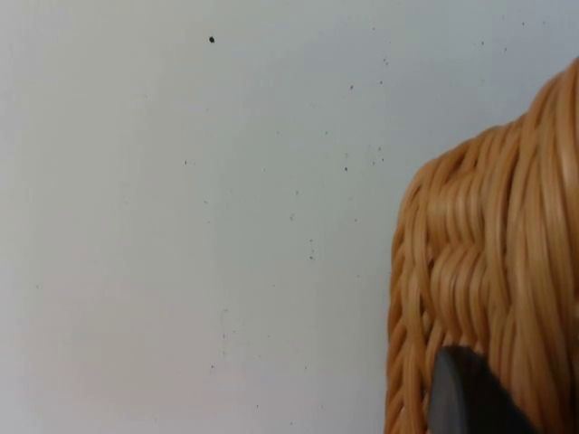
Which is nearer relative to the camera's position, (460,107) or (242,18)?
(242,18)

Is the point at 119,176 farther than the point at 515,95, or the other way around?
the point at 515,95

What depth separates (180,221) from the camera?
0.22 metres

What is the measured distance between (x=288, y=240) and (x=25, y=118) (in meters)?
0.11

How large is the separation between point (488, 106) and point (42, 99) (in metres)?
0.23

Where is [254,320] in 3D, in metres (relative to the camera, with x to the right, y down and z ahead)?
(-0.016, 0.040, 0.238)

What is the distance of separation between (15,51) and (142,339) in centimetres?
11.3

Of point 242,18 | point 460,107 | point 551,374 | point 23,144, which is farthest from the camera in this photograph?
point 460,107

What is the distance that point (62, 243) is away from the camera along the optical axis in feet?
0.66

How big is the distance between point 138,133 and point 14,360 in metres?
0.09

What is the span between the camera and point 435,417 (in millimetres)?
116

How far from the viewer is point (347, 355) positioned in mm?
263

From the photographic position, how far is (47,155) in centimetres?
19.9

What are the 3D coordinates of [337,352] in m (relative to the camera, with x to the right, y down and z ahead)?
(0.021, 0.059, 0.260)

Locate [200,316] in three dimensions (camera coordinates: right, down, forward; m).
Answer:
(-0.038, 0.037, 0.226)

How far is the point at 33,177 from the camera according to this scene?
0.644 ft

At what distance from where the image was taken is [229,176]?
23.3cm

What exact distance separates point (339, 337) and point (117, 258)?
109 millimetres

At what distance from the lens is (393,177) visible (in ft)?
0.91

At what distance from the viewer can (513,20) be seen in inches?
12.67

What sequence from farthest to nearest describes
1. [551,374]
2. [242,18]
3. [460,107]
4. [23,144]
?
1. [460,107]
2. [242,18]
3. [23,144]
4. [551,374]

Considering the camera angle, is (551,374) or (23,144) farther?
(23,144)

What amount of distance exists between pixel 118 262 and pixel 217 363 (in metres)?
0.06
